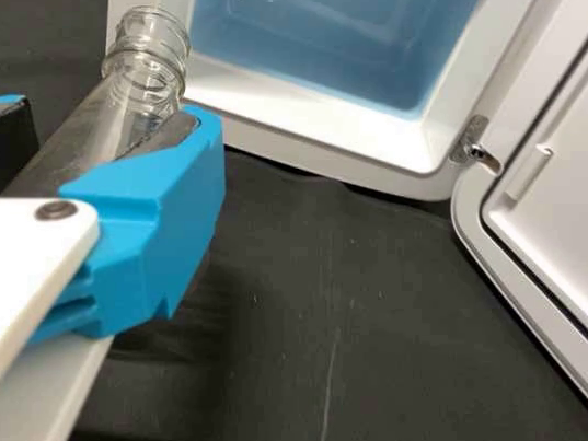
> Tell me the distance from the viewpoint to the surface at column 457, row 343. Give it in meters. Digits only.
0.255
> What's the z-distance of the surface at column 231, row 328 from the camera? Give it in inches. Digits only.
8.4
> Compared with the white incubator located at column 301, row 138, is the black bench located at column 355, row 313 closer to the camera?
yep
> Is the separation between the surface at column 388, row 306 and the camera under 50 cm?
yep
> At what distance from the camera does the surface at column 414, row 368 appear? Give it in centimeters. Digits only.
23.4
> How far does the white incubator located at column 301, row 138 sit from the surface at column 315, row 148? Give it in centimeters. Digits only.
1.2
